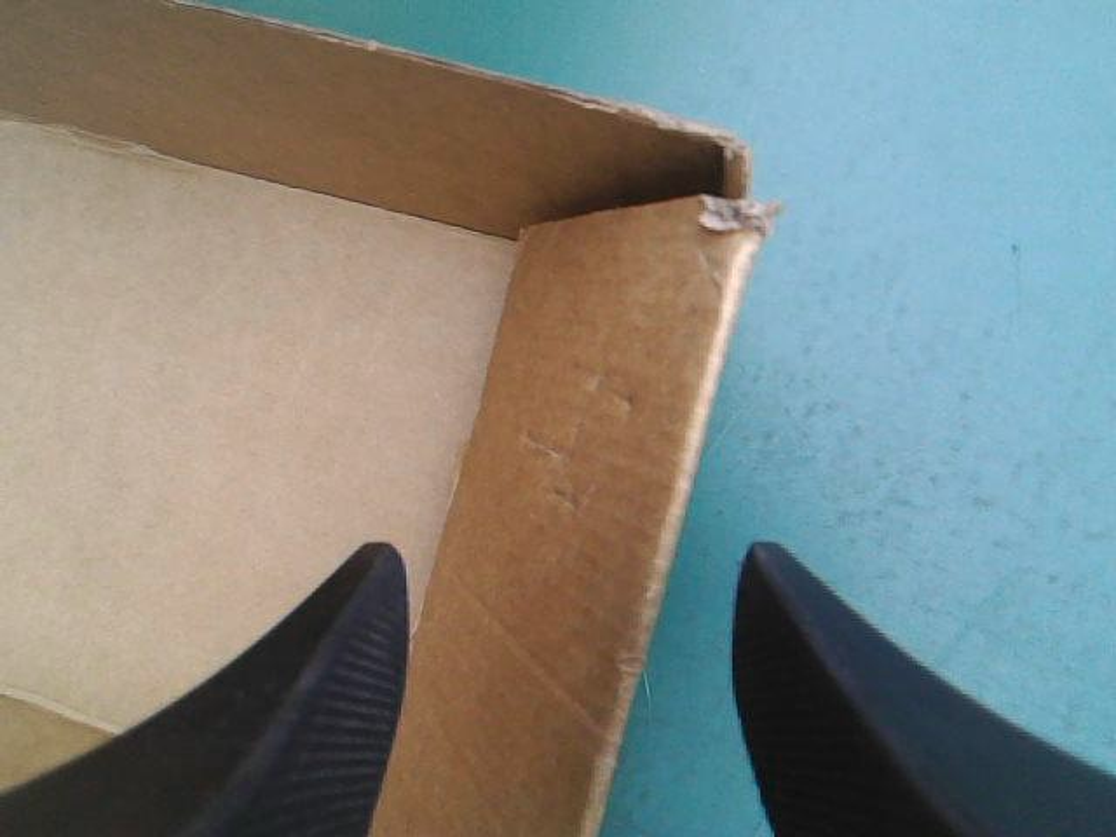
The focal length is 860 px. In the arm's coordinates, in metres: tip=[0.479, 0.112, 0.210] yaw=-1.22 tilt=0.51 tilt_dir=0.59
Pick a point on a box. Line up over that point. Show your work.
Box: pixel (339, 295)
Going straight down, the gripper lands at: (584, 583)
Offset right in the image ≈ -0.085 m
Offset up in the image ≈ 0.075 m
Image right, in the arm's axes = (cos(yaw), sin(yaw)) = (cos(-1.22), sin(-1.22)) = (0.344, -0.939)
Image up, in the arm's axes = (-sin(yaw), cos(yaw)) = (0.939, 0.344)
Move = offset right · image right + offset up · image up = -0.085 · (0.344, -0.939) + 0.075 · (0.939, 0.344) = (0.041, 0.106) m
Target = tip + move = (0.479, 0.112) + (0.041, 0.106) = (0.520, 0.218) m
Distance to move = √(0.041² + 0.106²) = 0.114 m
Lined up already (within 0.02 m)? 0.114 ≥ 0.02, so no
